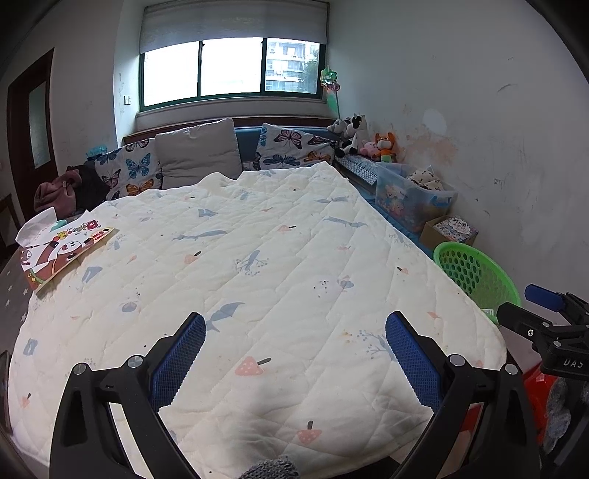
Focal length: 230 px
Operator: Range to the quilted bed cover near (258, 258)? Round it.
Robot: about 35 cm
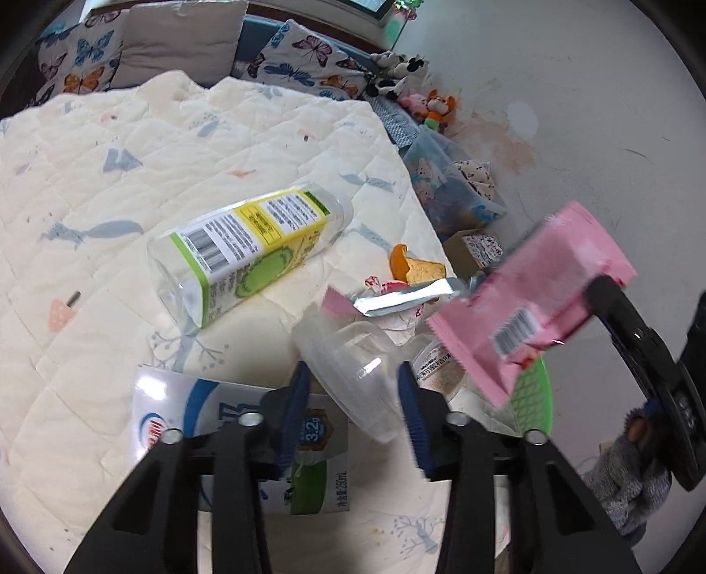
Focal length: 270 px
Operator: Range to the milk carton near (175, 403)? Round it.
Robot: about 9 cm
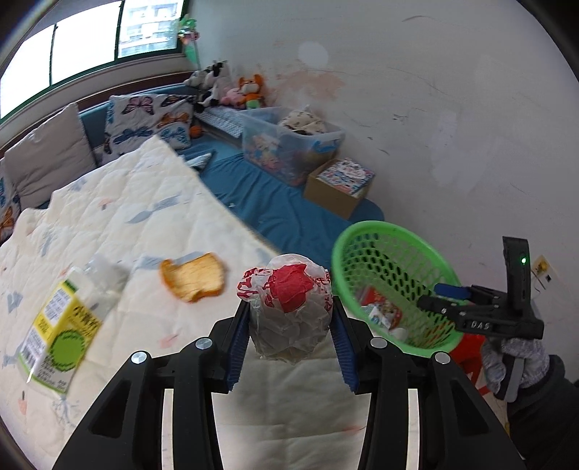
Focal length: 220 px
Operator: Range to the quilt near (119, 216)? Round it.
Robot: about 26 cm
